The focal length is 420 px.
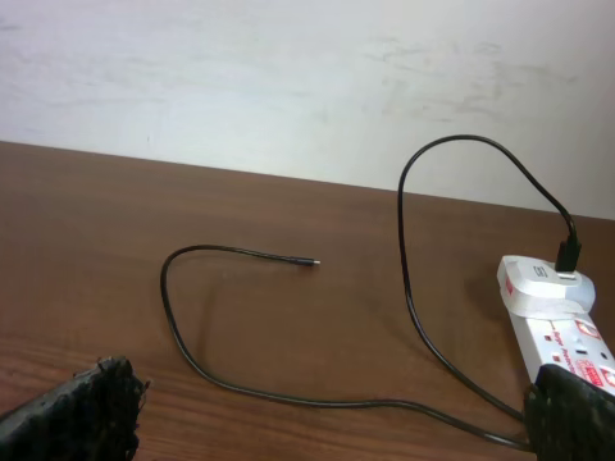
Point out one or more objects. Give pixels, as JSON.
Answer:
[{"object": "cable", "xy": [315, 404]}]

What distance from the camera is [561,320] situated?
1.087 ft

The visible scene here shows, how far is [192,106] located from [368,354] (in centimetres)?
44.9

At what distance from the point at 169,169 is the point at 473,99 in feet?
1.463

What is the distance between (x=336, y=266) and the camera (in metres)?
0.435

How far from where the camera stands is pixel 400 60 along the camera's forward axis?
53.2 cm

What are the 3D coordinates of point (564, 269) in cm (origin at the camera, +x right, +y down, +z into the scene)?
(21.9, 3.3, 33.7)

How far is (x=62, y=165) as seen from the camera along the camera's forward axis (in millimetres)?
625

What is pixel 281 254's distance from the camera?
0.453 m

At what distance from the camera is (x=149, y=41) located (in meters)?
0.578

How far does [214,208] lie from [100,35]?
296 mm

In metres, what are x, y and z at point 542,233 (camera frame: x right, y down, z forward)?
(0.308, 0.004, 0.522)

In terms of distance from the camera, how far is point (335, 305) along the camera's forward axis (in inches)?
14.98

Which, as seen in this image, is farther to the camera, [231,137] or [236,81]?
[231,137]

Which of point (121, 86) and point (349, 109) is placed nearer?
point (349, 109)

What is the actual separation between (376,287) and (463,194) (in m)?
0.278

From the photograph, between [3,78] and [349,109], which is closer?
[349,109]

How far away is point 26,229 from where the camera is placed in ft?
1.544
